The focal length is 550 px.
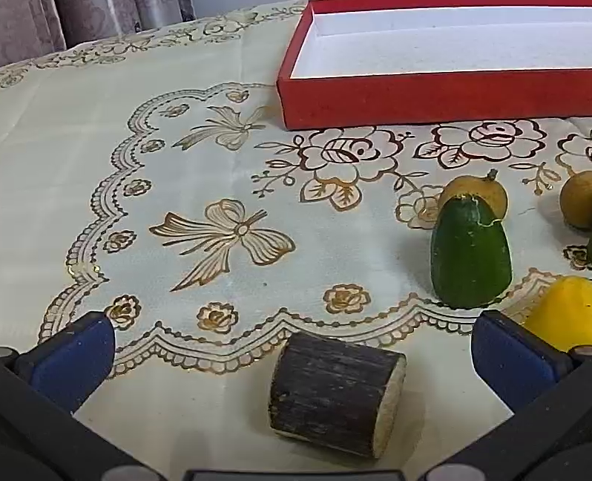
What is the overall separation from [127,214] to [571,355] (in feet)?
0.807

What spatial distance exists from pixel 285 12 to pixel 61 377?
1.734 ft

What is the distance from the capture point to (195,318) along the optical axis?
22.3 cm

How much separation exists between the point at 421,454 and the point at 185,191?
19.7 centimetres

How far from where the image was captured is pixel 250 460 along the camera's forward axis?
168 mm

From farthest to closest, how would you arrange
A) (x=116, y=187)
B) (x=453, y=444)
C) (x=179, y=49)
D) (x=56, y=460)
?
(x=179, y=49) → (x=116, y=187) → (x=453, y=444) → (x=56, y=460)

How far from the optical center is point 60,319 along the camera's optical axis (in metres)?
0.233

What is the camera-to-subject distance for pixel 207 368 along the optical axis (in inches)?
7.94

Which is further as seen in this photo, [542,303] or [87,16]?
[87,16]

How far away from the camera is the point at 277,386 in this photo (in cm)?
15.9

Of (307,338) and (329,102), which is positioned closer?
(307,338)

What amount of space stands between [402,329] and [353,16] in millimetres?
337

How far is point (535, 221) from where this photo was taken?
240 millimetres

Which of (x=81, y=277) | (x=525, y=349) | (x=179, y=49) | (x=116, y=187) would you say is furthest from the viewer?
(x=179, y=49)

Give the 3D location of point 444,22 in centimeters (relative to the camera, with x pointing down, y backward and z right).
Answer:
(-18.7, -44.4, 13.0)

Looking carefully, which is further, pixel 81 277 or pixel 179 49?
pixel 179 49

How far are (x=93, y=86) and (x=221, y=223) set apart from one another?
0.908 ft

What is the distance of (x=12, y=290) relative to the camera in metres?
0.252

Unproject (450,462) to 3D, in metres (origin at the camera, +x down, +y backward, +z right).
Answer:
(0.029, -0.066, 0.020)

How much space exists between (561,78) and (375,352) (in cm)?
22.3

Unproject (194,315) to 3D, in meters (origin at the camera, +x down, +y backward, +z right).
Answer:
(0.031, -0.225, -0.041)

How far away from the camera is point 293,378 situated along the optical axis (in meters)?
0.157

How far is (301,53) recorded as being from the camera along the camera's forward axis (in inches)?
16.50
